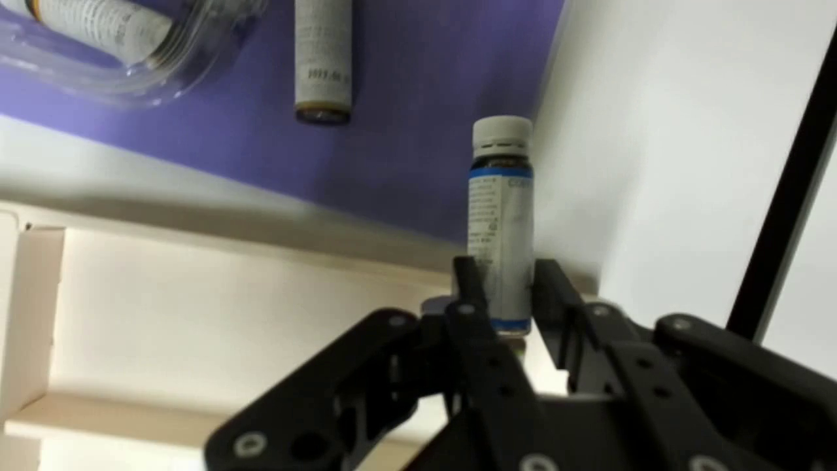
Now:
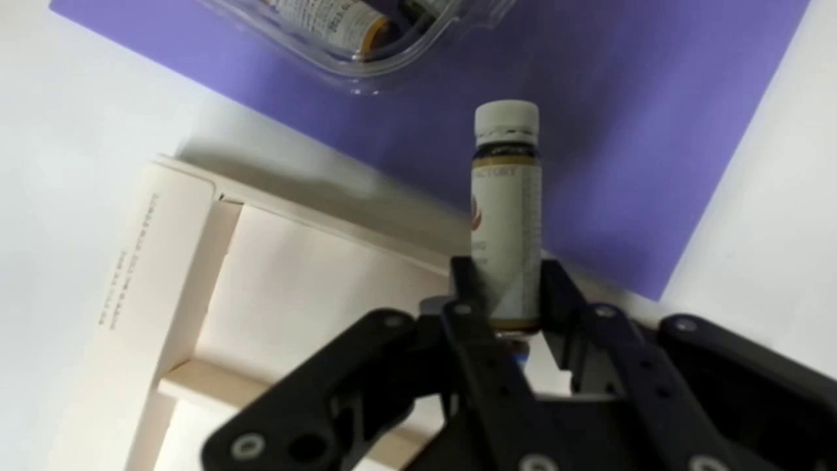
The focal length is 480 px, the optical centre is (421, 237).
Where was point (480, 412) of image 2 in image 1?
on the gripper
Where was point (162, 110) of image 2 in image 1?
out of view
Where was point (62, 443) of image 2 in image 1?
out of view
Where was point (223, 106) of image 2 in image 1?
[33, 133]
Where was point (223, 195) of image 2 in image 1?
[31, 224]
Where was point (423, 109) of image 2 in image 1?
[237, 107]
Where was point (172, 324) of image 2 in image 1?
[7, 363]
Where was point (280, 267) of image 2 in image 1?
[120, 287]
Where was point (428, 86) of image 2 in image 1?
[238, 84]
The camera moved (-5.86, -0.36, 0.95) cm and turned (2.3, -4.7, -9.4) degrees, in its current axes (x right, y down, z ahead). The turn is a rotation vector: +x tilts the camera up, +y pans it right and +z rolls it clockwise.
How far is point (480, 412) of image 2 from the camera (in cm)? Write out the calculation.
Same point in image 1: it moves with the camera, so can't triangulate
Depth by eye ≈ 8.2 cm
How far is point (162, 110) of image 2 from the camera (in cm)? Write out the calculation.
Same point in image 1: out of view, so can't triangulate
Depth by eye ≈ 23.8 cm
